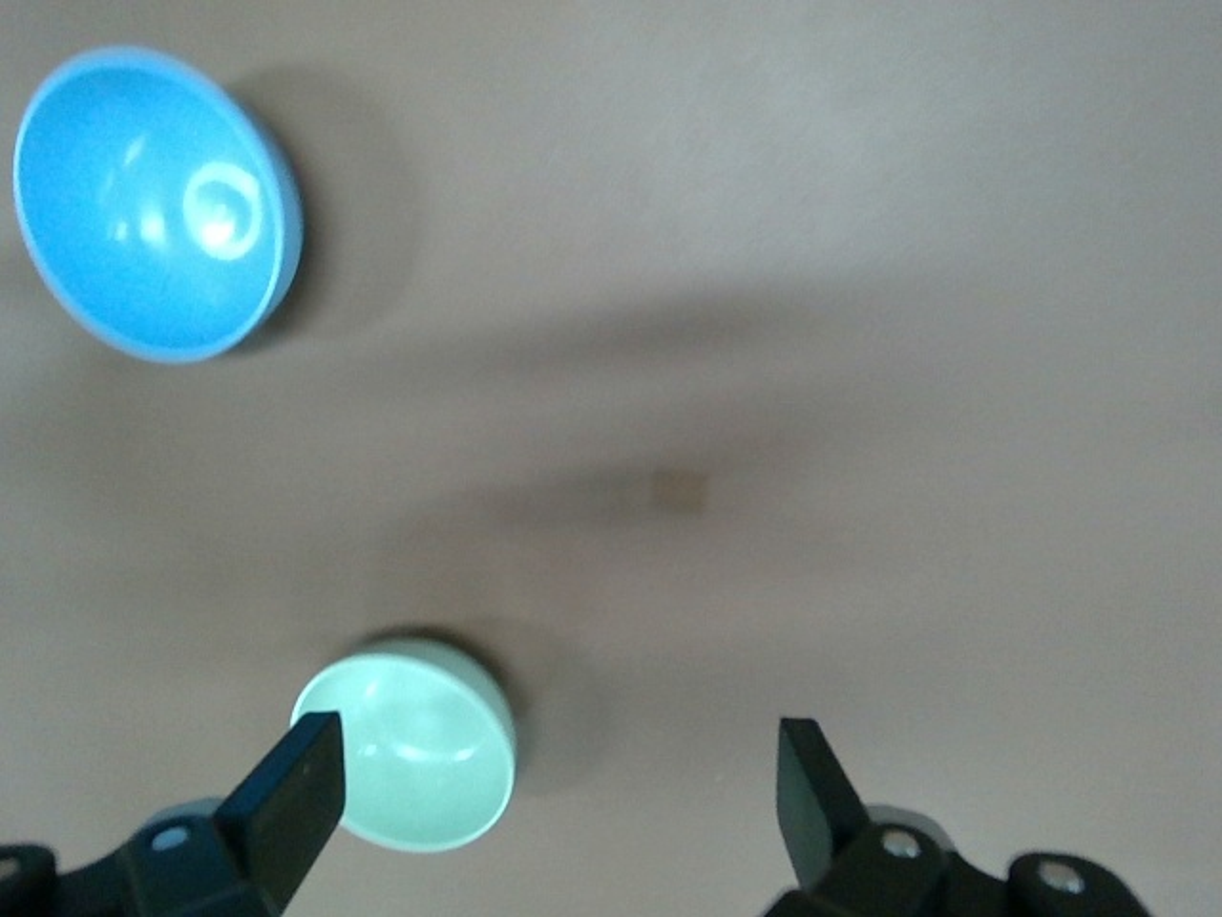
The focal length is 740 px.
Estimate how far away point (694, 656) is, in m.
0.44
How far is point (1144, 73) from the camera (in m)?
0.32
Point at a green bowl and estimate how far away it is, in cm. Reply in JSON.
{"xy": [413, 746], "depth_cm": 45.8}
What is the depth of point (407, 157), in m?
0.37
